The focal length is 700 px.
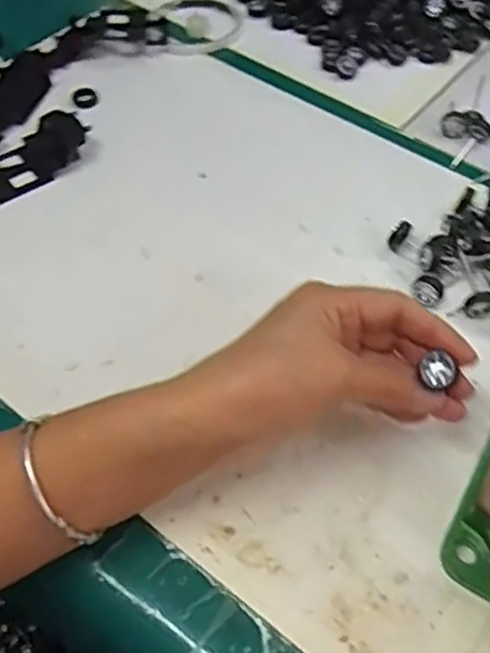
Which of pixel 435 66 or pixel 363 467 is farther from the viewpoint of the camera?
pixel 435 66

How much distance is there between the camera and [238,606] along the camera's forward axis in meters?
0.335

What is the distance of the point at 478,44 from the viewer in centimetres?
57.8

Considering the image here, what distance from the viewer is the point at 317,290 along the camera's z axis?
1.123 feet

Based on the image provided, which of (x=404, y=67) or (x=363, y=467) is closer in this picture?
(x=363, y=467)

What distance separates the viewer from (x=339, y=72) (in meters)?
0.559

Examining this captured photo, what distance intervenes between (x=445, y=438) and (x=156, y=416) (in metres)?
0.158

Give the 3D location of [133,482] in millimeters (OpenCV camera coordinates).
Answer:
(-48, 67, 318)

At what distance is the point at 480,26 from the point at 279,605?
1.663 feet

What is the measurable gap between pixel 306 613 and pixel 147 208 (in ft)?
0.905

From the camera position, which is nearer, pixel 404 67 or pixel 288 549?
pixel 288 549

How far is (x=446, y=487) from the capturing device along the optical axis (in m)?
0.356

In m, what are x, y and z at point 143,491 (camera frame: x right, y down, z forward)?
(-0.044, 0.073, 0.325)

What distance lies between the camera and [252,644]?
325 millimetres

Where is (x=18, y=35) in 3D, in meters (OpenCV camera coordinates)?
(-0.194, -0.251, 0.599)

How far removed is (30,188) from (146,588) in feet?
0.948

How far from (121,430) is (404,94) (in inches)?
15.03

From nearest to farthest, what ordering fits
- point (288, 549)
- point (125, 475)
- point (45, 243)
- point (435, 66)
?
1. point (125, 475)
2. point (288, 549)
3. point (45, 243)
4. point (435, 66)

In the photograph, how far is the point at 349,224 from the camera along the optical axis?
469 mm

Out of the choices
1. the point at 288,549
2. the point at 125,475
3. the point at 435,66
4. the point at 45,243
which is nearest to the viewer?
the point at 125,475

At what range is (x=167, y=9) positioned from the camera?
2.002 feet

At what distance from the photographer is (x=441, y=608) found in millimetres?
329

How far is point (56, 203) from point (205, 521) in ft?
0.815
